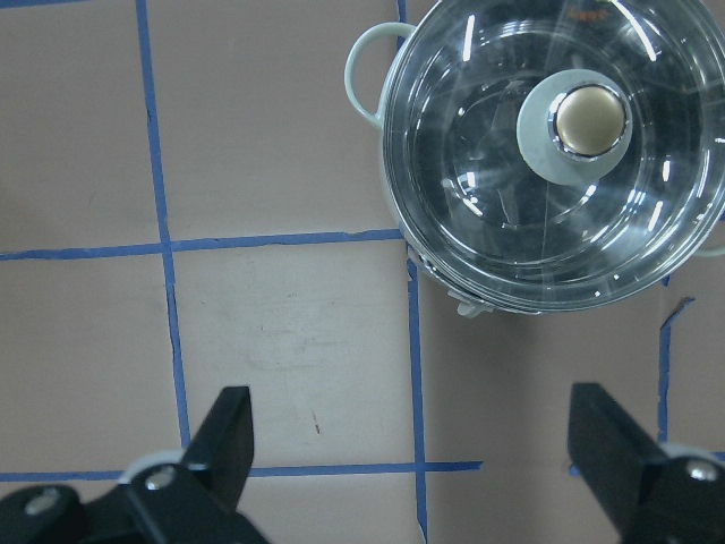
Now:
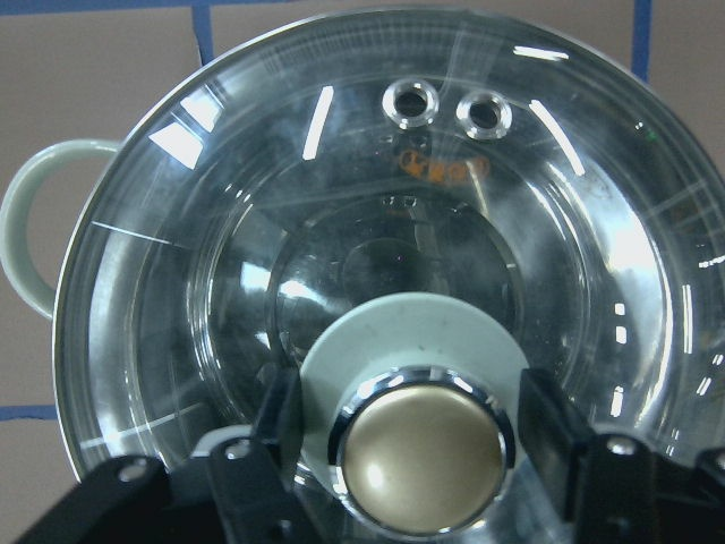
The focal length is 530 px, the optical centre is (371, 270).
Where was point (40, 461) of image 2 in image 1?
[280, 274]
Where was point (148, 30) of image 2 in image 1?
out of view
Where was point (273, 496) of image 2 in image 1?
on the gripper
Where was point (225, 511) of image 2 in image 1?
on the gripper
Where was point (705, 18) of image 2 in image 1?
out of view
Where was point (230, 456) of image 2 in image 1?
on the gripper
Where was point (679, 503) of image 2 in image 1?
on the gripper
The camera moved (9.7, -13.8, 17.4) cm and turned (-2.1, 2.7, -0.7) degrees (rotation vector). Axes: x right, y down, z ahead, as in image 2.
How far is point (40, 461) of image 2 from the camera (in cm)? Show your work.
Match in image 1: (280, 274)
Lens distortion: small
Without the rotation = (280, 274) rotated by (2.1, -2.7, 0.7) degrees = (254, 253)
Shift in x = 254 − 40 = 214 px
Pixels from centre = 254 − 371 = -117 px
Depth = (focal length × move right − pixels from centre × move ahead) ÷ shift = (530 × 9.7 − (-117) × 17.4) ÷ 214 = (5141 − (-2035.8)) ÷ 214 = 7176.8 ÷ 214 = 33.5 cm
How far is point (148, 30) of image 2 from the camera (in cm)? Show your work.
Match in image 1: out of view, so can't triangulate
Estimated depth ≈ 28.9 cm
